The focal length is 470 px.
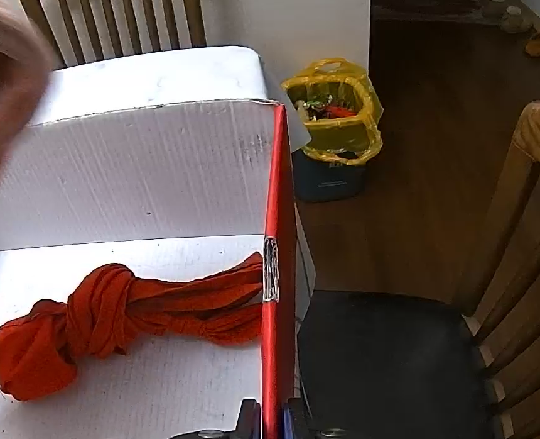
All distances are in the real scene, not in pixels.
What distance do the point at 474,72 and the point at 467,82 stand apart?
0.345 feet

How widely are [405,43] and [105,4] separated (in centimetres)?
140.9

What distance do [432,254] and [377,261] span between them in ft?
0.501

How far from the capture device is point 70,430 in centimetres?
24.1

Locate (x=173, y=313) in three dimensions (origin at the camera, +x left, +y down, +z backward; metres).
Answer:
(0.059, 0.056, -0.278)

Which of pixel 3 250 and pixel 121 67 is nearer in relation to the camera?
pixel 3 250

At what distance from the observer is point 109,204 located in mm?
303

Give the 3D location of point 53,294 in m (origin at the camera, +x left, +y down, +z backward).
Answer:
(0.154, 0.048, -0.307)

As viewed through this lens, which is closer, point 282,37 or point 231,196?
point 231,196

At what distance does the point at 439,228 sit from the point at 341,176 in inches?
11.93

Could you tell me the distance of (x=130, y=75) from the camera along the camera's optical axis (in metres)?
0.496

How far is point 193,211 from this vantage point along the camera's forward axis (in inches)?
12.06

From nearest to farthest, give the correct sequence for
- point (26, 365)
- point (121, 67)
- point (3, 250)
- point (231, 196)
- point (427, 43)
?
point (26, 365) → point (231, 196) → point (3, 250) → point (121, 67) → point (427, 43)

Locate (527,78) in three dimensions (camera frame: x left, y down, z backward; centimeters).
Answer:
(-111.0, -66.0, -178.7)

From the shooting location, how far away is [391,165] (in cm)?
141.8

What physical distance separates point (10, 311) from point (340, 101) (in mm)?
1131

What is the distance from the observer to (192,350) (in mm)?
272

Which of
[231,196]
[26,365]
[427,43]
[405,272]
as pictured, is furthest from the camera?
[427,43]

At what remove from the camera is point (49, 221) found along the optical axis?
316mm

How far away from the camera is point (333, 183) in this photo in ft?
4.206

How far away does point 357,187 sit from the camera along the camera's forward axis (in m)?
1.305

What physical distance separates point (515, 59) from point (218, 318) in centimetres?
216.2

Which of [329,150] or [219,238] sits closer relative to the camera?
[219,238]
